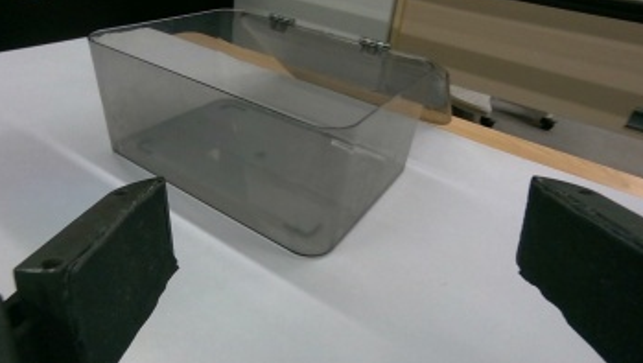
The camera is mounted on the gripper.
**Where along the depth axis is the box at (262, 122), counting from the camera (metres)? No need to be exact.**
0.23 m

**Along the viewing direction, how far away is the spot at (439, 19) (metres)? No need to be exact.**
1.36 m

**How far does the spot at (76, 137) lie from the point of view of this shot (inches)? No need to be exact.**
14 in

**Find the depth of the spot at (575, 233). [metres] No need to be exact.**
0.08 m

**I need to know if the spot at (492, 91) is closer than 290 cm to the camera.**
yes

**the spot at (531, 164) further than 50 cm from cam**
no

